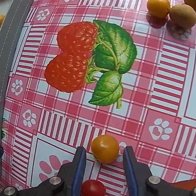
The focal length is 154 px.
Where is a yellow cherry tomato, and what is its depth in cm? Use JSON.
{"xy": [104, 146], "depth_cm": 11.3}
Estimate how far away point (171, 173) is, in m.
0.118
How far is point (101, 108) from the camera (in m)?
0.134
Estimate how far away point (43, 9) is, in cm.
15.1
